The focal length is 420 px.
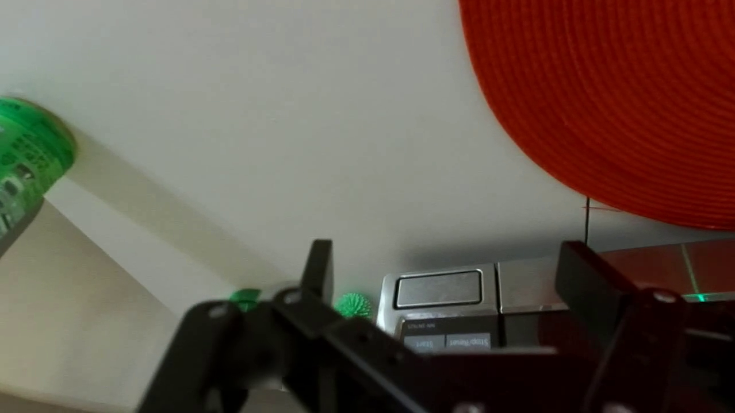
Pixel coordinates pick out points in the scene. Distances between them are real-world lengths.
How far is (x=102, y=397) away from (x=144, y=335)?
0.353 feet

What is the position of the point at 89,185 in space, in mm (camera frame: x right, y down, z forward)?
(-239, -18, 364)

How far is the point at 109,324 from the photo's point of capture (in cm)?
64.4

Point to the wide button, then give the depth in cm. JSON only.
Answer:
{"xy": [439, 289], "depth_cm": 30.6}

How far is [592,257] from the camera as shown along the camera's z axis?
14.0 centimetres

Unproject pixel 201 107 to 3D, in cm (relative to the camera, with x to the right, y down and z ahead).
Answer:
(-11.1, -6.6, 28.3)

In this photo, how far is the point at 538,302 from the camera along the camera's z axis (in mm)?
272

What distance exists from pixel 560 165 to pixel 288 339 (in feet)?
0.70

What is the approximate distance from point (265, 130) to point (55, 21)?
0.14 meters

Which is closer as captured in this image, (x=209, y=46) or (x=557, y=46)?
(x=557, y=46)

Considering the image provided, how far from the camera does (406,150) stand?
11.00 inches

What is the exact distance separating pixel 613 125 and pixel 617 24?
5.8cm

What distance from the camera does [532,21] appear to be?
0.20m

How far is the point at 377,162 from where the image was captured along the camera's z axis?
11.45 inches

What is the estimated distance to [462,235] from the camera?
0.33 meters

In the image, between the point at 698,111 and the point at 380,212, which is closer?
the point at 698,111

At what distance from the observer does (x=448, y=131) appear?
263 millimetres
